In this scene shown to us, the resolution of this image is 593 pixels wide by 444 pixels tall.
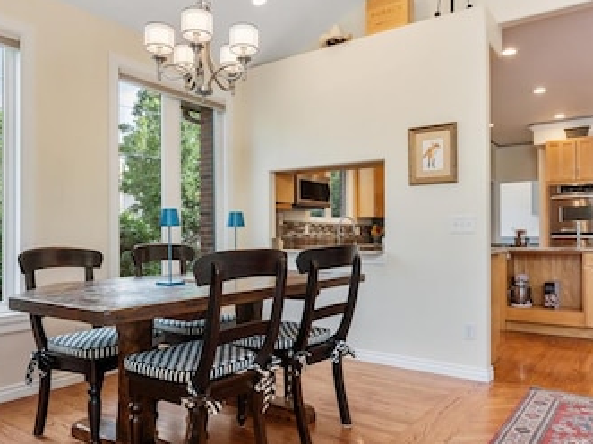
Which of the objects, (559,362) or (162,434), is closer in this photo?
(162,434)

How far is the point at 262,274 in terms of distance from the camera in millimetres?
1947

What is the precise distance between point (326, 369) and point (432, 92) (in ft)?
7.40

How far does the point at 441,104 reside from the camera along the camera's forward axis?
3.72 meters

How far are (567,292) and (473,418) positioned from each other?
3179 millimetres

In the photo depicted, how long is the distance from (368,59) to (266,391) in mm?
2982

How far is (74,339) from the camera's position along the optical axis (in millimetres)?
2402

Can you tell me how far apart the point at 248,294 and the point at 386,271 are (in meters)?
1.99

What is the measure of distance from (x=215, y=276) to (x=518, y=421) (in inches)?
77.1

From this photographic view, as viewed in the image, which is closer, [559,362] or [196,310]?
[196,310]

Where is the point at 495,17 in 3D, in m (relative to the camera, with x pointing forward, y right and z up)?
(3.77, 1.50, 1.55)

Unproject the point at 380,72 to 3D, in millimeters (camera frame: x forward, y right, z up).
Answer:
(4046, 682, 1217)

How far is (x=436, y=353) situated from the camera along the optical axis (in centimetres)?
370

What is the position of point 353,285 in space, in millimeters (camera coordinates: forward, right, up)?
(2575, 297, -336)

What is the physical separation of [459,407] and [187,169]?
2.94m

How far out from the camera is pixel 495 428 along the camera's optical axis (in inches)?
102

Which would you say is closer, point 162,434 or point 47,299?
point 47,299

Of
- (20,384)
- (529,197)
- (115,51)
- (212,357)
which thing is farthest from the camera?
(529,197)

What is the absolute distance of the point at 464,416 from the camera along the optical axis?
2.77 m

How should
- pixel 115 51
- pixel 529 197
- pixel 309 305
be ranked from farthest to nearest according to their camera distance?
pixel 529 197
pixel 115 51
pixel 309 305

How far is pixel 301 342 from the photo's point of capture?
238cm

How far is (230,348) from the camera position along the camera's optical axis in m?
2.21

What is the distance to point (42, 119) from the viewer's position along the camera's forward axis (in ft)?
10.7
